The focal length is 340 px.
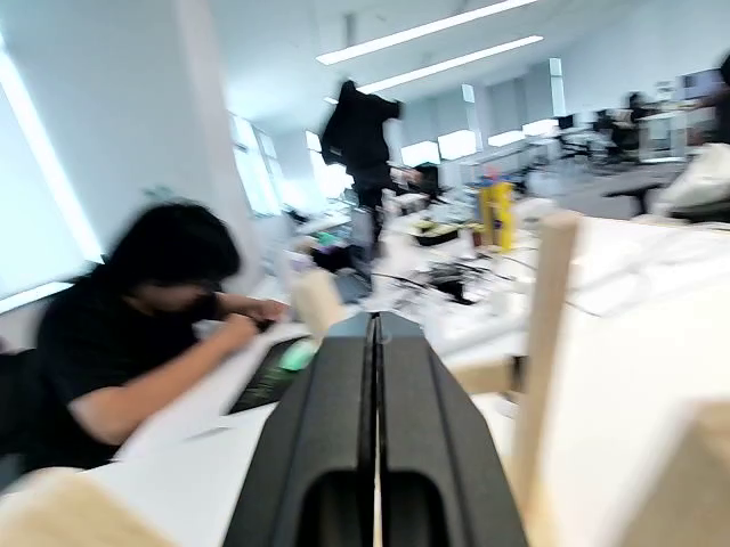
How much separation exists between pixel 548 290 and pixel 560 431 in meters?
0.277

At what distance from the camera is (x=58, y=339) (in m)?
0.648

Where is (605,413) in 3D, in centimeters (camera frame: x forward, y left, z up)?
(35.9, -24.1, -11.8)

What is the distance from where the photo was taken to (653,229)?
0.799 meters

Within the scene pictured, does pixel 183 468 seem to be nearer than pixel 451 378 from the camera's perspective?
No

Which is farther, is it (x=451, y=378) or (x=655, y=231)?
(x=655, y=231)

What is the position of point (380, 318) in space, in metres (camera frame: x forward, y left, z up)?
(0.089, -0.002, -0.005)

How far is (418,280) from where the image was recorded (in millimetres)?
922

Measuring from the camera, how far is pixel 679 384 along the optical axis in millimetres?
365

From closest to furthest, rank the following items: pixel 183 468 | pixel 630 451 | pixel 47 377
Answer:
pixel 630 451
pixel 183 468
pixel 47 377

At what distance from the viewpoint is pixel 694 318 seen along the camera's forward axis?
0.458 m

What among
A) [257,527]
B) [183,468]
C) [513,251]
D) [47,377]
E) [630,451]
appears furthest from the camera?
[513,251]

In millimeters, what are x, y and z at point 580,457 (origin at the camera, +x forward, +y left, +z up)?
(320, -192, -146)

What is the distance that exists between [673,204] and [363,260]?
1139 mm

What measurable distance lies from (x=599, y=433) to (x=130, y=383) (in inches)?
29.36

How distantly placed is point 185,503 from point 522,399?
16.70 inches

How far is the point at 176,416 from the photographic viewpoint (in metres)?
0.612

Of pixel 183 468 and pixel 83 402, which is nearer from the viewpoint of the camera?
pixel 183 468

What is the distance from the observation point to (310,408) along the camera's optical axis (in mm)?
64

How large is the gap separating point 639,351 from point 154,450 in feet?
2.277

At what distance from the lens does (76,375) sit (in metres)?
0.624

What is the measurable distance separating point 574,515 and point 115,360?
2.543ft

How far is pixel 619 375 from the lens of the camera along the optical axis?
1.323ft
